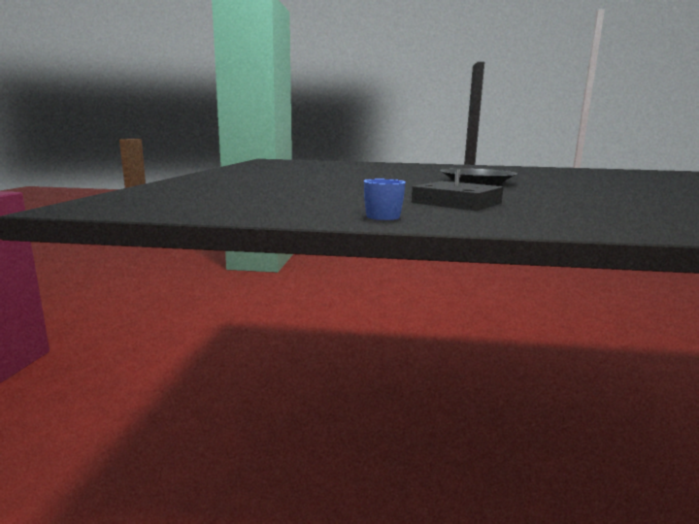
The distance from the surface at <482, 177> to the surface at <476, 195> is 29.9 cm.
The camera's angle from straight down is 74 deg.
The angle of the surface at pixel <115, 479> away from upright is 90 deg.
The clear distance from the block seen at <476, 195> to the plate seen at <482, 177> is 16.7 cm.
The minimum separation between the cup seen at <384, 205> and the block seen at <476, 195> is 10.4 cm.
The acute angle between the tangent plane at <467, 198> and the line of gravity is 0 deg.
